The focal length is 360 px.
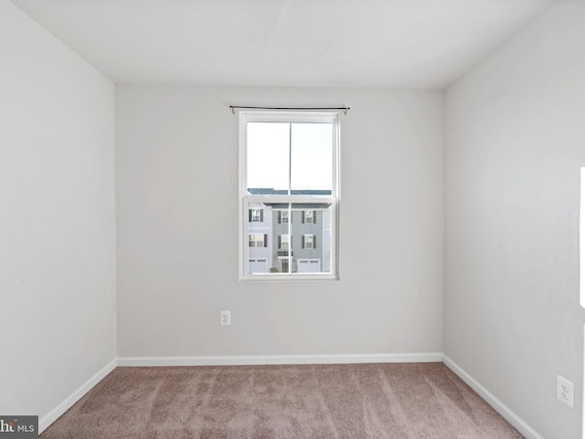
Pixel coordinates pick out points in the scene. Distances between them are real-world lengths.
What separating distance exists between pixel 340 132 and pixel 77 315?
8.28 ft

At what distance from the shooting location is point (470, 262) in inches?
110

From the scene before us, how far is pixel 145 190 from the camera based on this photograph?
3.14 meters

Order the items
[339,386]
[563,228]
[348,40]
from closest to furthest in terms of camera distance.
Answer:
[563,228] < [348,40] < [339,386]

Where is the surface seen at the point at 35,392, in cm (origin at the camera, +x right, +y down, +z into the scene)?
(-152, 102, 214)

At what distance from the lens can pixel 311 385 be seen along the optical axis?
2.79m

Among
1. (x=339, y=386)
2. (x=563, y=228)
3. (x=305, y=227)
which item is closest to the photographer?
(x=563, y=228)

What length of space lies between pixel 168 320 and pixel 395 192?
7.59ft

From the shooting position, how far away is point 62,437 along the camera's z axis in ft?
7.07

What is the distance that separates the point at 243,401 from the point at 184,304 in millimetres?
1018

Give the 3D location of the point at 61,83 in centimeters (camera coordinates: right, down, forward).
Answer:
(-152, -89, 238)

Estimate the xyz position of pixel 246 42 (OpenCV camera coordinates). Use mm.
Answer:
(-303, -1160, 2359)

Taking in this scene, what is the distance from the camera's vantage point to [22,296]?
2.00 meters

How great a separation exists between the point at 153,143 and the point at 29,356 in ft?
5.97

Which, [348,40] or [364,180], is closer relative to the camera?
[348,40]

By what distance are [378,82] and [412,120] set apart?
475 mm

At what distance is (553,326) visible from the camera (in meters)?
1.93

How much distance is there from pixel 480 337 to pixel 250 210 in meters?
2.11

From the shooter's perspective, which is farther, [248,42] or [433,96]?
[433,96]

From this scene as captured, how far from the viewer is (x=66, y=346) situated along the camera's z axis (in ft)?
7.97

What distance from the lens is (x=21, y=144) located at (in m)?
2.00

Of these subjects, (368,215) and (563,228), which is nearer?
(563,228)

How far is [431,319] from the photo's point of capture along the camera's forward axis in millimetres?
3247
